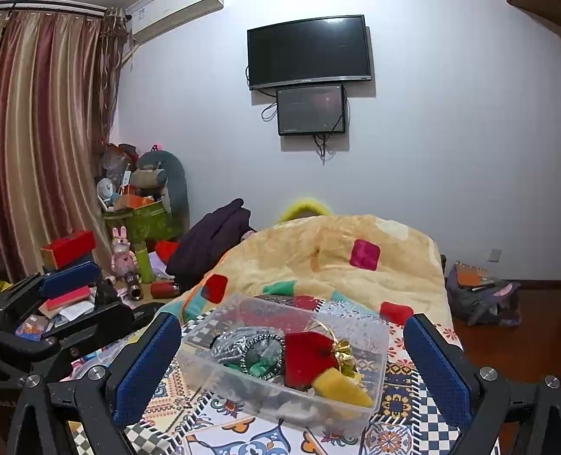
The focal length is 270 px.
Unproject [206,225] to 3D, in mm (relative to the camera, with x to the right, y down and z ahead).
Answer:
(-304, -10, 1069)

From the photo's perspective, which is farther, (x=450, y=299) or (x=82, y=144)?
(x=82, y=144)

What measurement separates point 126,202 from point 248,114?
3.208 feet

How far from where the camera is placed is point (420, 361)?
8.6cm

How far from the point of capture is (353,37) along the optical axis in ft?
3.913

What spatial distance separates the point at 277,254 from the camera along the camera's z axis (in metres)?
0.858

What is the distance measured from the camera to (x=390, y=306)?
59.6cm

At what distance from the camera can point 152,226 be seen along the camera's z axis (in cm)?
167.3

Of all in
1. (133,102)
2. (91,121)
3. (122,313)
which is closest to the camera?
(122,313)

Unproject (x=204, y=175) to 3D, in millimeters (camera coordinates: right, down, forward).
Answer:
(-544, -379, 1843)

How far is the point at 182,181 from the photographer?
1.824 metres

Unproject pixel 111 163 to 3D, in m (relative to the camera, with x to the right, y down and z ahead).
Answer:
(-1.367, -0.533, 1.813)

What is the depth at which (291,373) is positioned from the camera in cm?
28.4

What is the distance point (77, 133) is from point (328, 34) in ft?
6.016

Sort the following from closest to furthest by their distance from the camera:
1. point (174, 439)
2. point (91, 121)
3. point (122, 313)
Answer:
point (122, 313) < point (174, 439) < point (91, 121)

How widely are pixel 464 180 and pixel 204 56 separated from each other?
1902mm

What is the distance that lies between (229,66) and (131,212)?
3.823 feet

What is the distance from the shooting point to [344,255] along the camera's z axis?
30.74 inches

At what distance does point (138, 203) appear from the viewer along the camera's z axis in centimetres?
162.2

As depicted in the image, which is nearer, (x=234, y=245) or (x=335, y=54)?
(x=234, y=245)

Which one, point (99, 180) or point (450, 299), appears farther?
point (99, 180)

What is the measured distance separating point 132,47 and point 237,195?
5.767ft

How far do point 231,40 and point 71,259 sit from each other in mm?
1644
